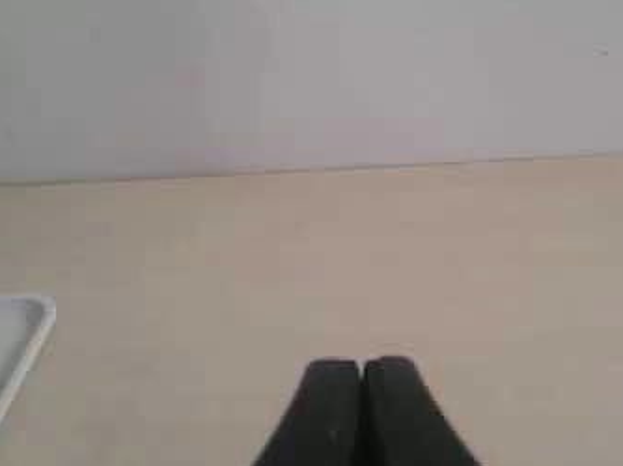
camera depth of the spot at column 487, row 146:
0.690 meters
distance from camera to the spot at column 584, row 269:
0.547 meters
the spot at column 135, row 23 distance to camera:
0.669 meters
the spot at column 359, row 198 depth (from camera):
0.664 meters
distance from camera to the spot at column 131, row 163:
0.734 meters
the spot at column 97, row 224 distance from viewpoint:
0.662 meters
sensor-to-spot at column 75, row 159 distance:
0.738 meters
